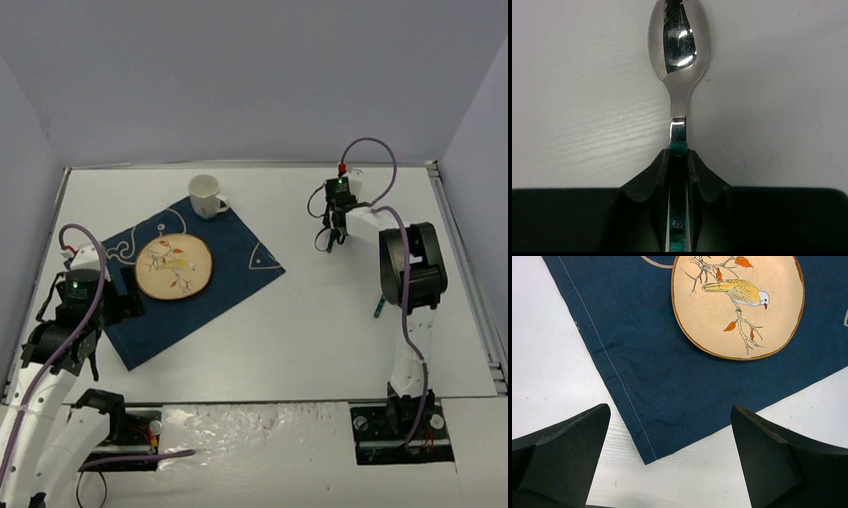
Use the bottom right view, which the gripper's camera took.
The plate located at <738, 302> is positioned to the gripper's right.
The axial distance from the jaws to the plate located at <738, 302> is 205 millimeters.
